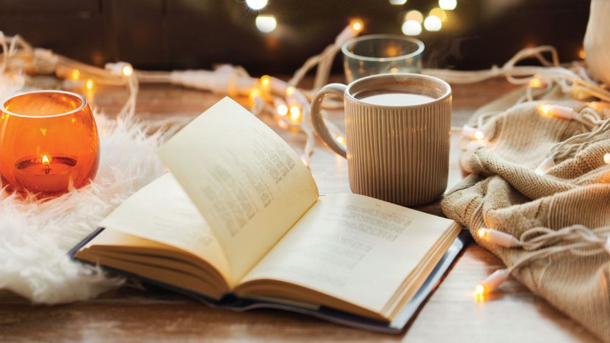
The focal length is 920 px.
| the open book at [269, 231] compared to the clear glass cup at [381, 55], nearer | The open book |
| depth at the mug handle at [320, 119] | 752 mm |
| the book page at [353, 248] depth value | 645 mm |
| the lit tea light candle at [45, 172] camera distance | 713 mm |
